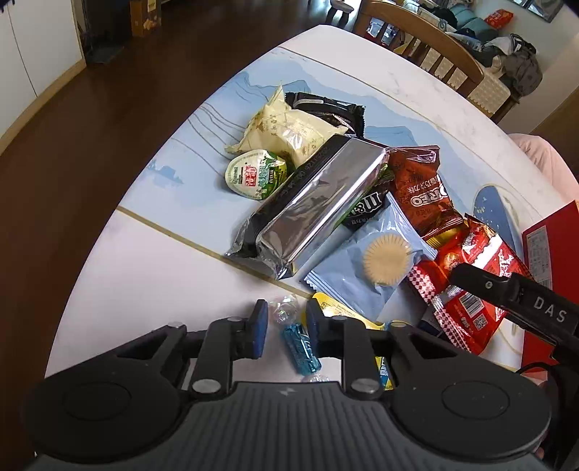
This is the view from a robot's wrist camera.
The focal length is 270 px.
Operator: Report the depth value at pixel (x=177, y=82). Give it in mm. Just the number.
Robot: 1238
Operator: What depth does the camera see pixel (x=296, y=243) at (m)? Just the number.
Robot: 0.152
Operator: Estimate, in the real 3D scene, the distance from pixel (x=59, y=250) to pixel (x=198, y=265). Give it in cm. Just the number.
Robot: 104.6
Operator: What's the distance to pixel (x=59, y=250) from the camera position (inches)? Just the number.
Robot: 31.2
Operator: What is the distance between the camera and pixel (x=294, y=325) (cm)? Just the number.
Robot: 16.9
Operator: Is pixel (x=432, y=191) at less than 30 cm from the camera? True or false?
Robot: True
